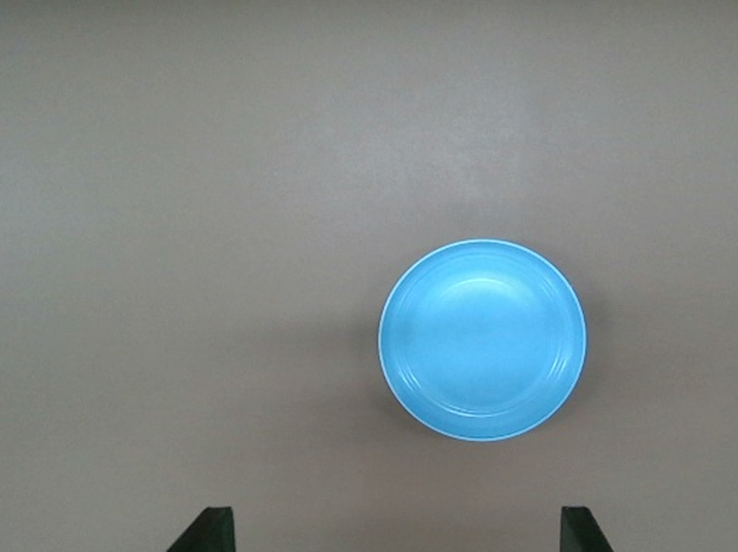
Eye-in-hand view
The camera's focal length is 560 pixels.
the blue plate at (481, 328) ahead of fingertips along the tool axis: 15.2 in
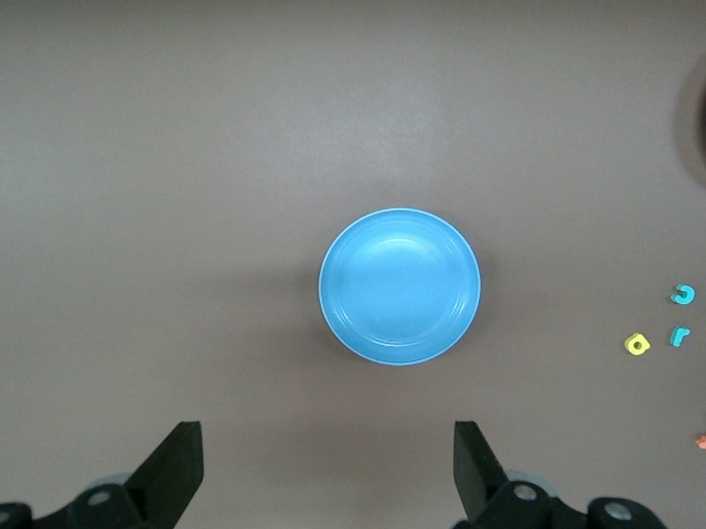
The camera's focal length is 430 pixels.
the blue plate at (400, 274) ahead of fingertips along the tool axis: 15.0 in
